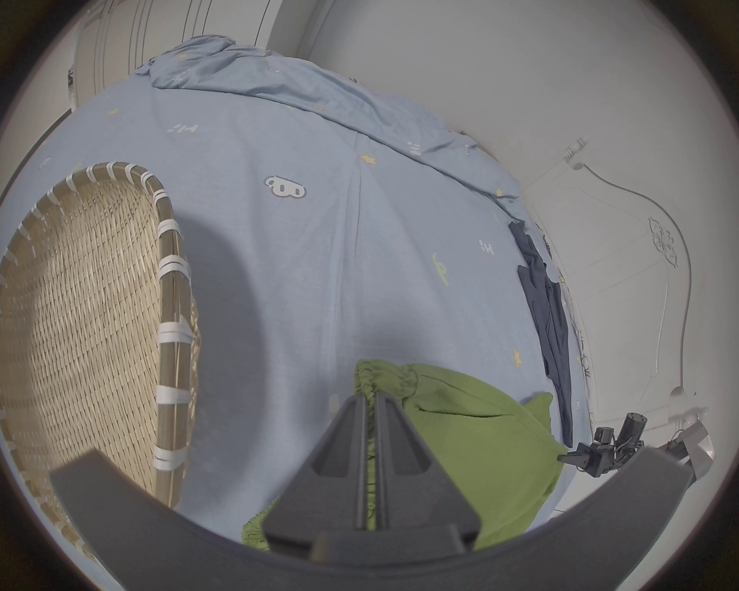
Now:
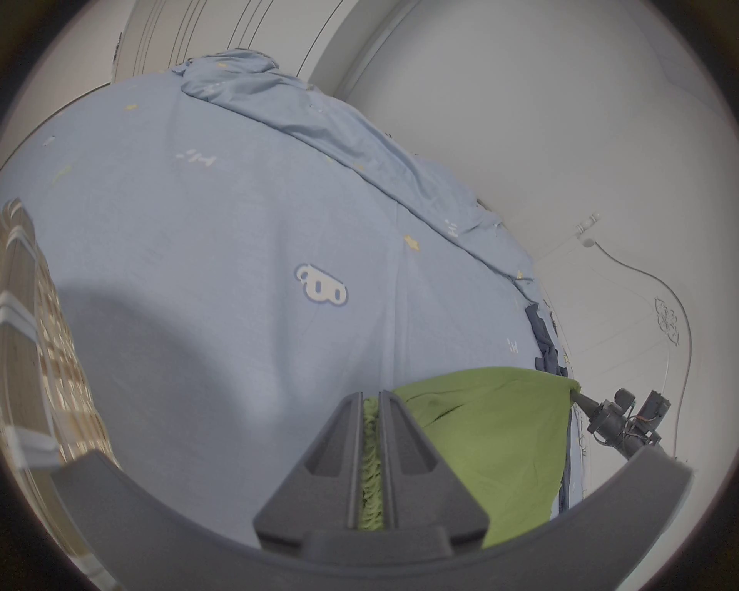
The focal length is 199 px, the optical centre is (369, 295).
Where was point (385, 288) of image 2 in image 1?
[339, 188]
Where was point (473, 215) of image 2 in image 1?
[439, 137]
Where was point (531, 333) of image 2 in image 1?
[515, 245]
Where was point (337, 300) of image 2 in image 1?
[297, 195]
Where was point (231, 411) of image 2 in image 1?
[220, 258]
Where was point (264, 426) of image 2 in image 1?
[242, 266]
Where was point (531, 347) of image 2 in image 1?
[514, 257]
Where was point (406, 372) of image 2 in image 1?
[357, 241]
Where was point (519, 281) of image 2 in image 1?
[499, 198]
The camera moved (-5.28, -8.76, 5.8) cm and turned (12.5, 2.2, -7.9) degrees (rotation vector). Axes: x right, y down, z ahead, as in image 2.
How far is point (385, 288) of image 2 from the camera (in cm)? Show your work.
In image 1: (339, 188)
Lens distortion: too large to triangulate
Estimated depth ≈ 22.1 cm
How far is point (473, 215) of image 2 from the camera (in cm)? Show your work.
In image 1: (439, 137)
Lens distortion: too large to triangulate
Estimated depth ≈ 48.2 cm
